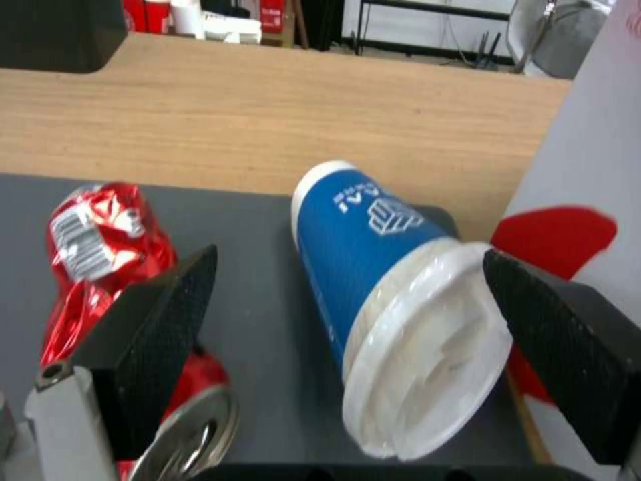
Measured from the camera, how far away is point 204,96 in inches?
14.18

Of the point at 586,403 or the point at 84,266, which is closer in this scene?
the point at 586,403

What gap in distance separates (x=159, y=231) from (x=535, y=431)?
22.8cm

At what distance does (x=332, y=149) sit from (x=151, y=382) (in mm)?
266

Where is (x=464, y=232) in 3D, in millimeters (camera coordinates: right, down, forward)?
(118, -5, 271)

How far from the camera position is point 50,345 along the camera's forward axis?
0.15m

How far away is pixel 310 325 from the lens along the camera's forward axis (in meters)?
0.21

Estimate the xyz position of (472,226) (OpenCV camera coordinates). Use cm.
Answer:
(12.8, -0.9, 27.7)

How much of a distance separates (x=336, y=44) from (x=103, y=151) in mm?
2437

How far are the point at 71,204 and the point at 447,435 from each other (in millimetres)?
215

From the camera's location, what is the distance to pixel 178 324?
3.59 inches

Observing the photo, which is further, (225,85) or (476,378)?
(225,85)

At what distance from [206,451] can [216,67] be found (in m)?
0.35

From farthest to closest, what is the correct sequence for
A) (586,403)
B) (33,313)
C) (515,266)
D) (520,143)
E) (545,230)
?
(520,143) > (33,313) > (545,230) > (515,266) > (586,403)

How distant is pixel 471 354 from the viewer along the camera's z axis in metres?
0.13

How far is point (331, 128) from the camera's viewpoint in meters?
0.34

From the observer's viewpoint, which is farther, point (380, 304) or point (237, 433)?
point (237, 433)

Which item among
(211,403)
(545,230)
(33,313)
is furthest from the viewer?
(33,313)

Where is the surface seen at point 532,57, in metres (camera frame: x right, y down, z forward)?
(0.786, -0.514, 1.209)

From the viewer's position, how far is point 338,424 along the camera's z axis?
176mm

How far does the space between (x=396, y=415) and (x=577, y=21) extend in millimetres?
1478

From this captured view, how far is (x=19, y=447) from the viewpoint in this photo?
63 mm

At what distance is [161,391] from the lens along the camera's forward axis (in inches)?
3.27
